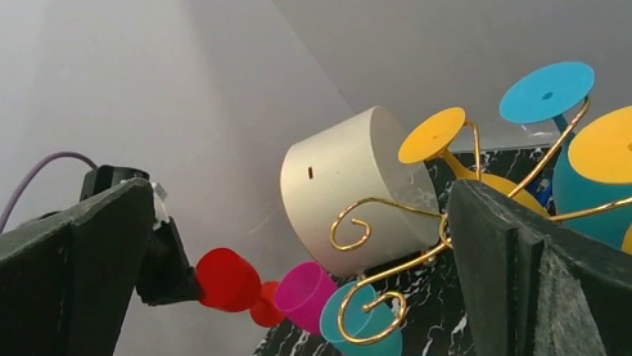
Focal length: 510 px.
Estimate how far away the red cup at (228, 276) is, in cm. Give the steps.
Actual size: about 8.5 cm
Edges: (228, 248), (228, 311)
Size in the image = 311 - 248 = 63 px
Depth = focal length * actual size / size in the image = 510 * 8.5 / 63 = 68.8 cm
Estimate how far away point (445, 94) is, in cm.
96.9
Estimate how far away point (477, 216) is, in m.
0.124
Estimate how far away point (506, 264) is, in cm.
10.5
